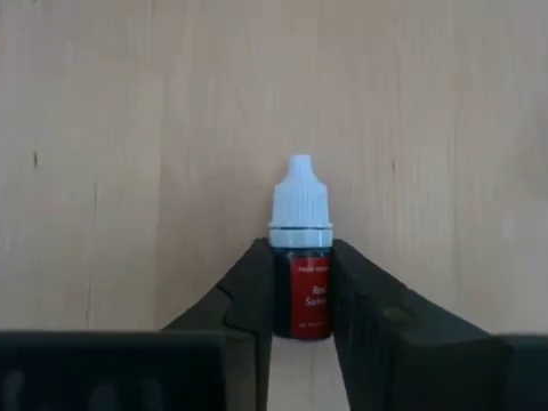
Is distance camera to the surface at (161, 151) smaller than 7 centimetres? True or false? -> False.
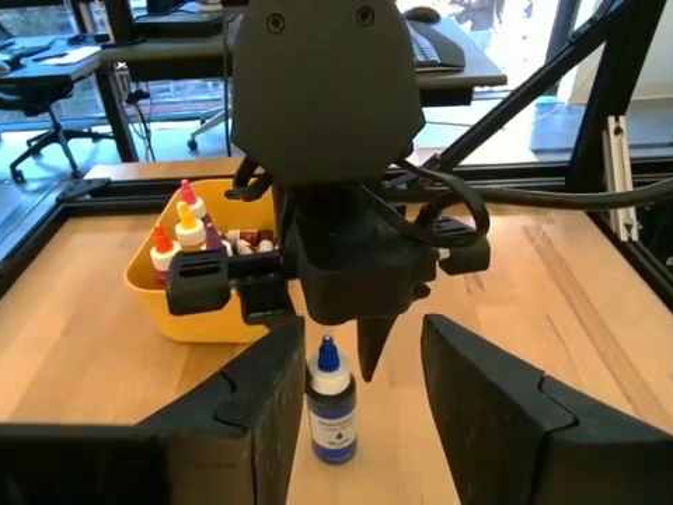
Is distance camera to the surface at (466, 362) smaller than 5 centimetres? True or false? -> False.
